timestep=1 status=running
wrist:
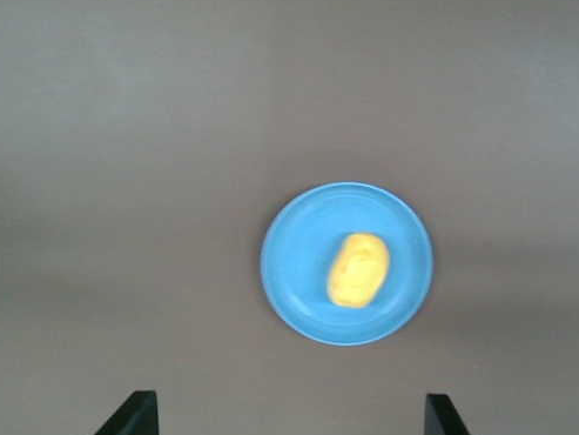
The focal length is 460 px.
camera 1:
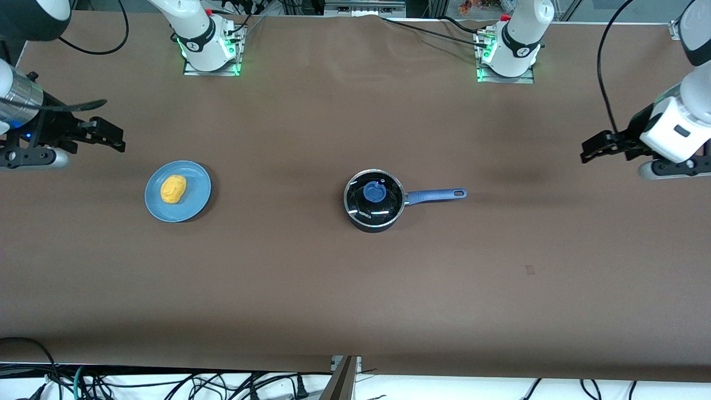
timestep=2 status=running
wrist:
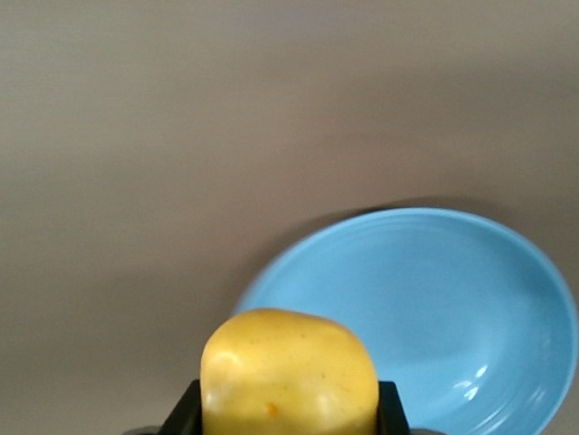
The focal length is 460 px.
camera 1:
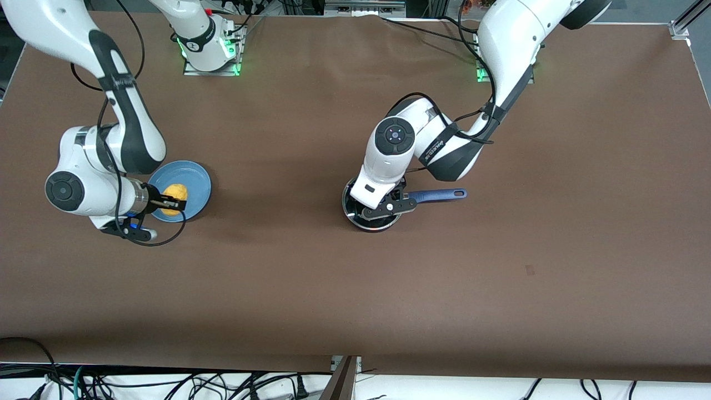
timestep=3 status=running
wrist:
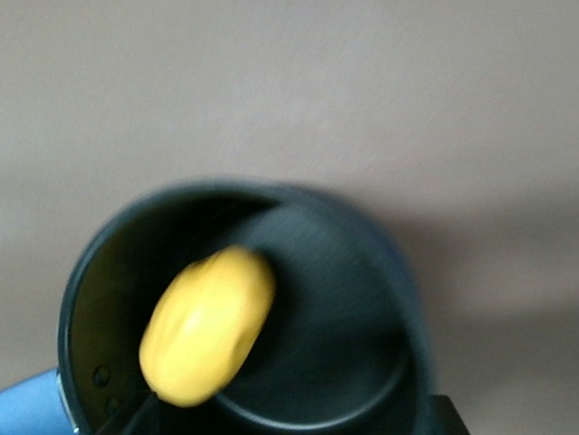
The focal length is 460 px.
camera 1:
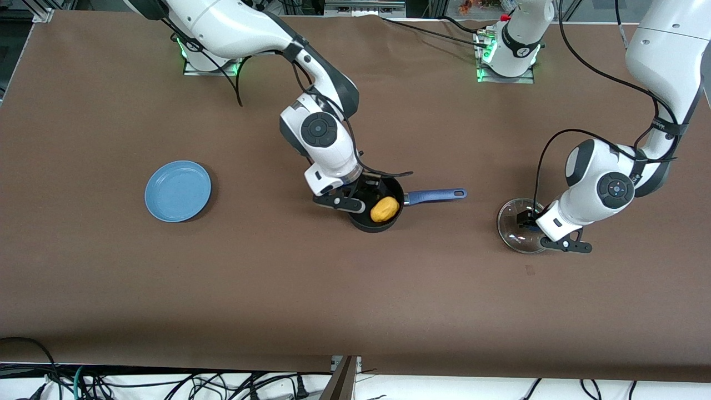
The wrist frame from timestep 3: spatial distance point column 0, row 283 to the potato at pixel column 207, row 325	21 centimetres
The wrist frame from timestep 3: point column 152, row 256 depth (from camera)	23 centimetres
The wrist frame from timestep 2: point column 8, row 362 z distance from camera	29 centimetres
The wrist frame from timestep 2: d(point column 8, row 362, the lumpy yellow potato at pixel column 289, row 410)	25 centimetres
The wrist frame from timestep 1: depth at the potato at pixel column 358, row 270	50 centimetres
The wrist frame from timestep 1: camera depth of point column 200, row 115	54 centimetres
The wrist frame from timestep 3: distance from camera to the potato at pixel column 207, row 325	21 centimetres
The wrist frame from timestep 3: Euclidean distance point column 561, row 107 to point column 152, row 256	22 centimetres
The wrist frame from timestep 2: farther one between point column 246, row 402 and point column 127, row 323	point column 127, row 323
